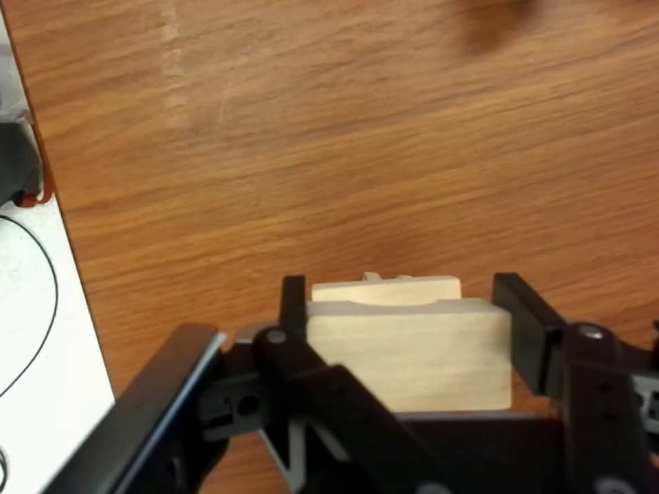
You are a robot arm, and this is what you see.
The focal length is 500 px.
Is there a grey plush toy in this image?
no
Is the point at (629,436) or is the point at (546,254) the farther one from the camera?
point at (546,254)
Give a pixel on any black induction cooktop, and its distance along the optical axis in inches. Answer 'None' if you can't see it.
None
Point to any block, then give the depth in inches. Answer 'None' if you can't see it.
(423,360), 6 in
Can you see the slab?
yes
